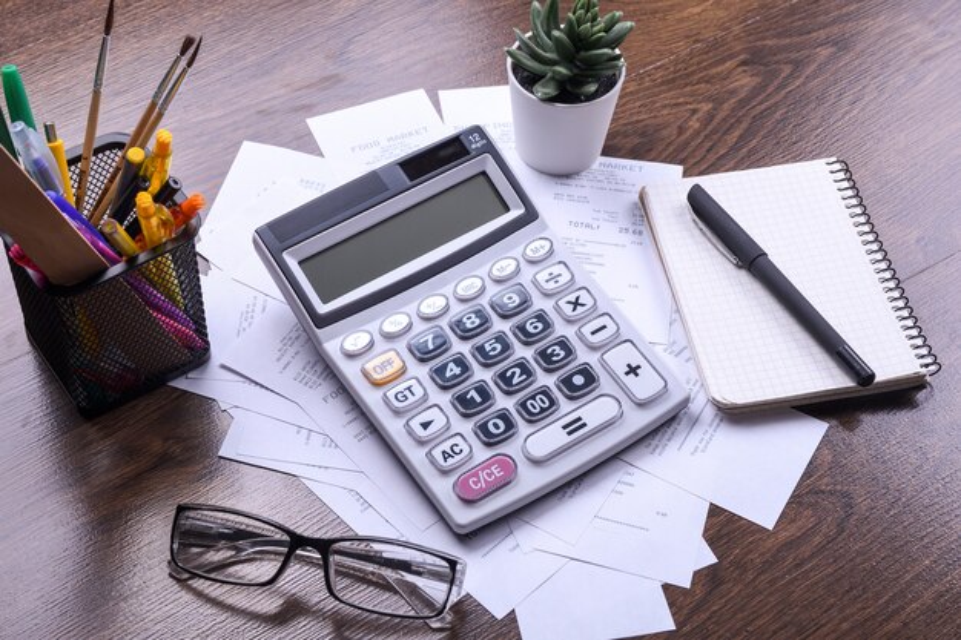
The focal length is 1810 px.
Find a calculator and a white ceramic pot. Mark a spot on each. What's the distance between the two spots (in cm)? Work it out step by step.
Calculator: pixel (465, 329), depth ≈ 90.8 cm
White ceramic pot: pixel (561, 128), depth ≈ 97.2 cm
Gap in the image plane ≈ 11.9 cm
Depth gap = 97.2 - 90.8 = 6.4 cm
Total distance = sqrt(gap in the image plane^2 + depth gap^2) = sqrt(11.9^2 + 6.4^2) = 13.5 cm
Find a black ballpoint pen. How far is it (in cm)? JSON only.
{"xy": [774, 281], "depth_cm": 94.7}
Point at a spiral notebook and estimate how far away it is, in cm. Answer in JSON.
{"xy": [815, 266], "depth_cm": 96.2}
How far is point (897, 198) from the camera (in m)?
1.000
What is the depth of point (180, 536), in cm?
86.4
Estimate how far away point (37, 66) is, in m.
1.016
